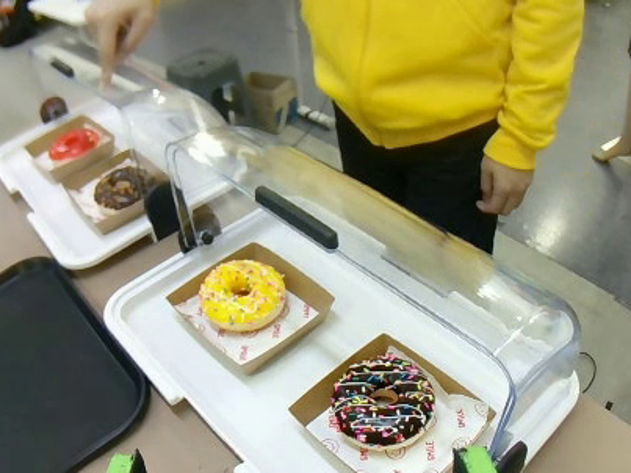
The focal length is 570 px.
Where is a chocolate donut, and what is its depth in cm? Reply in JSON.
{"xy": [382, 398], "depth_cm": 49.3}
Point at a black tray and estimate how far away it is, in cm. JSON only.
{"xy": [24, 386], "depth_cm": 56.9}
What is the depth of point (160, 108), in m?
0.637
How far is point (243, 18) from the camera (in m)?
3.319
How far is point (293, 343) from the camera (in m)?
0.591
